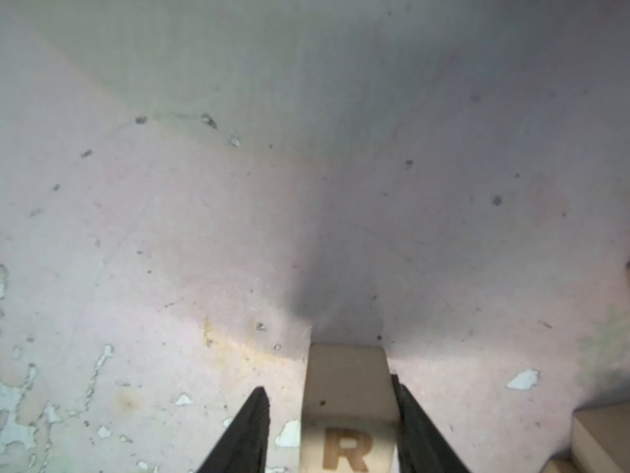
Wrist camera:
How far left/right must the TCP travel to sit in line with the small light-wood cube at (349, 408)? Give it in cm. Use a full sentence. To be in line with the small light-wood cube at (349, 408), the fingertips should slide 0.7 cm right.
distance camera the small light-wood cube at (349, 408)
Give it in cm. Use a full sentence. The z-distance from the camera to the small light-wood cube at (349, 408) is 7.6 cm.
